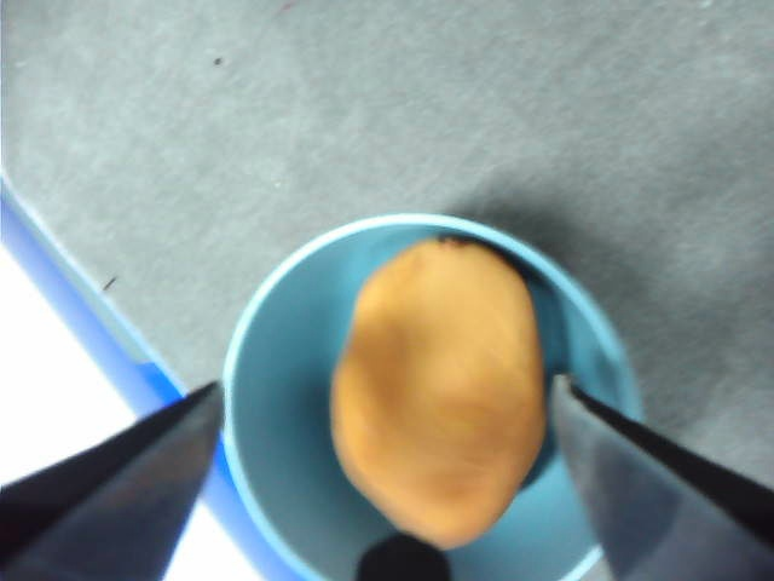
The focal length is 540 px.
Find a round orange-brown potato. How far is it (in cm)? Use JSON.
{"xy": [439, 410], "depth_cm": 15.5}
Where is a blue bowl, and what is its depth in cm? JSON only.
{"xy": [299, 496], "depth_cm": 18.6}
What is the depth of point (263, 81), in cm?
22.3
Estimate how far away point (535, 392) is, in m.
0.17
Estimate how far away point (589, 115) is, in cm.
19.4
